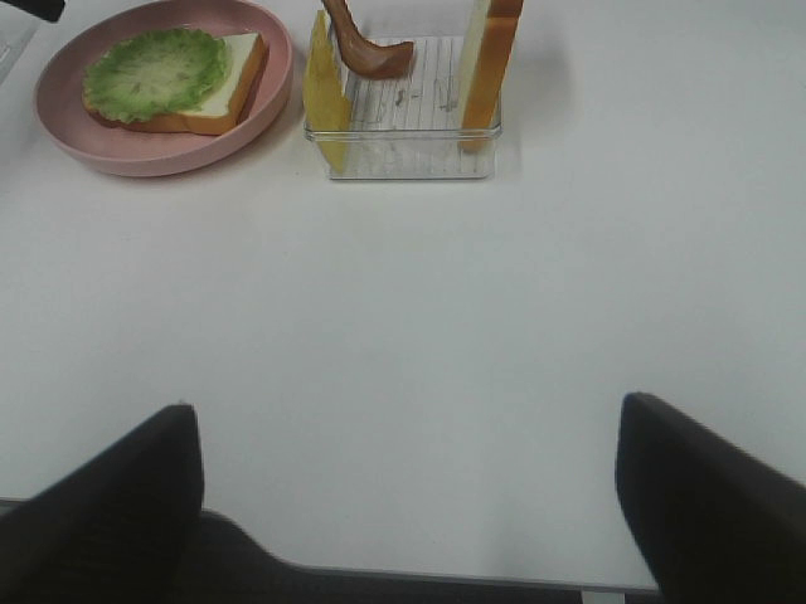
> The gripper needs to line up with the bread at (217, 116); what side-to-side move does that take (meters)?
0.129 m to the left
> If I'm looking through this camera, how far away is the bread at (217, 116) (meters)?
approximately 0.467 m
